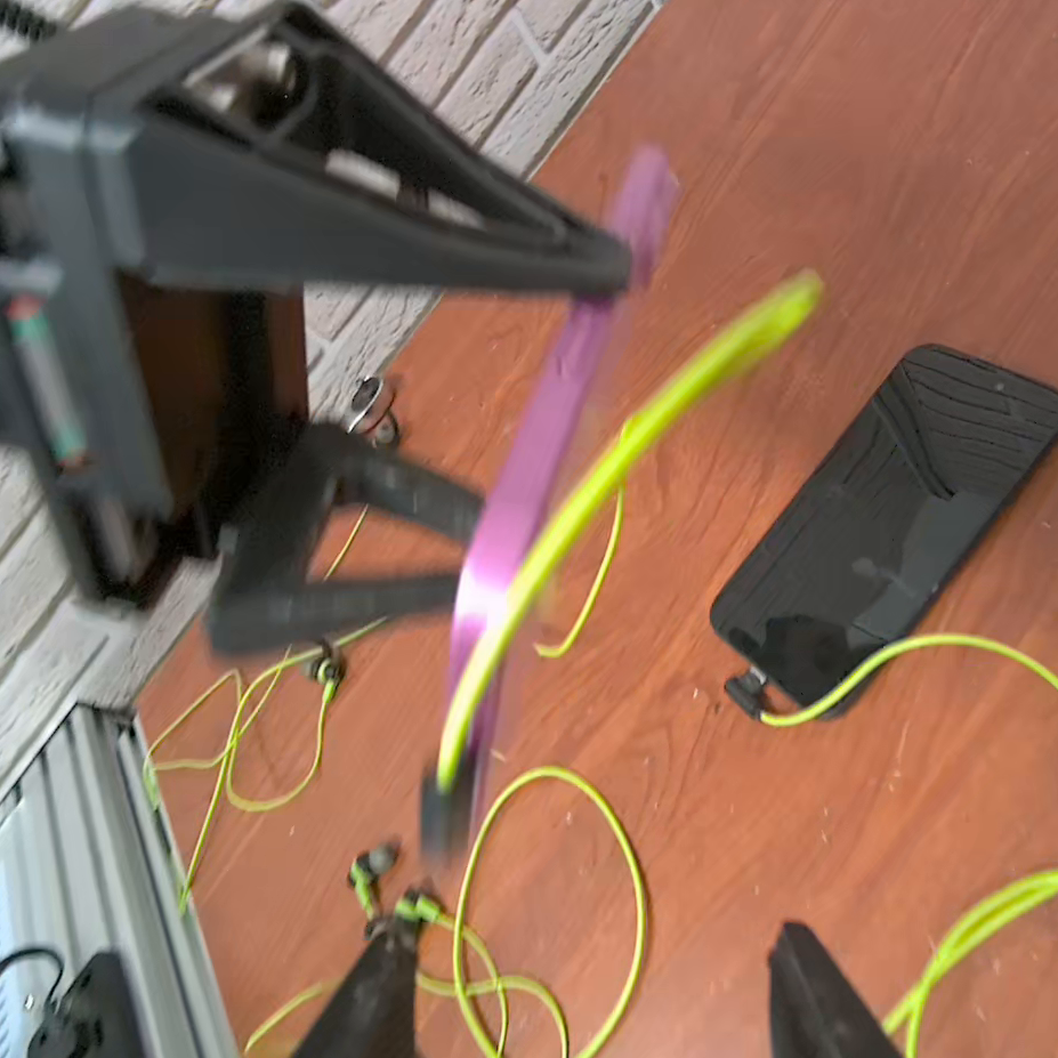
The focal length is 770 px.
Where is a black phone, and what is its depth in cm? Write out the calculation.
Location: (933, 459)
Endpoints: (742, 705), (1003, 368)
Size in pixels = sqrt((1003 - 742)**2 + (705 - 368)**2) = 426 px
True size ~ 15.7 cm
Depth = focal length * true size / size in pixels = 770 * 15.7 / 426 = 28.4 cm
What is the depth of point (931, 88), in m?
0.384
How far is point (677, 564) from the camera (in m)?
0.345
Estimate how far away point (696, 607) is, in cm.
33.2
